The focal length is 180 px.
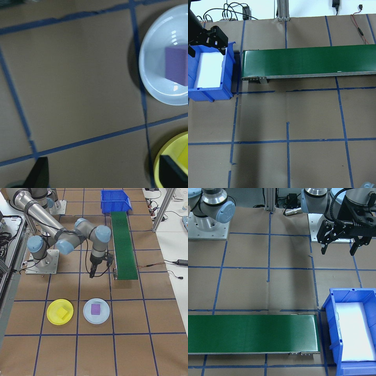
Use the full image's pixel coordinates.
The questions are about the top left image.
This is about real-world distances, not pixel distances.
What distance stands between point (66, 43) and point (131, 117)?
0.681 ft

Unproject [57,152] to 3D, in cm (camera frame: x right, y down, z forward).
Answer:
(-8.0, 12.9, 39.7)

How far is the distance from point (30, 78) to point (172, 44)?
0.282 meters

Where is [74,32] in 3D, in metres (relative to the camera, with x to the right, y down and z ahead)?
(-0.036, -0.111, 0.326)

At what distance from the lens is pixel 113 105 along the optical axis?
0.384 metres

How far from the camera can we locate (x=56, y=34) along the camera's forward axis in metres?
0.322

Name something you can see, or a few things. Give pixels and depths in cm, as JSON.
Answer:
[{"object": "pale plate", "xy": [158, 74], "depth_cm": 37.3}, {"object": "yellow plate", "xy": [174, 149], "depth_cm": 43.1}]

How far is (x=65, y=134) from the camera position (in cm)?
38.7

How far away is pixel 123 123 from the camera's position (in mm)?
402

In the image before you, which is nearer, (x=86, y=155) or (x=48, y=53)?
(x=48, y=53)

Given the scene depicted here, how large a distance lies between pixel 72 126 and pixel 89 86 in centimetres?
9.5

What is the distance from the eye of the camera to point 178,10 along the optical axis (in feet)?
1.098

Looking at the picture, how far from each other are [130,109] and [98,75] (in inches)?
4.10

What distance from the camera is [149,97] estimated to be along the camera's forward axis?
0.394m

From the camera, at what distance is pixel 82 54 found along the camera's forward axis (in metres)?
0.341

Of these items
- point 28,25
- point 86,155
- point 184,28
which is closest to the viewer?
point 28,25

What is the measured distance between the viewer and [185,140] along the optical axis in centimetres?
42.8
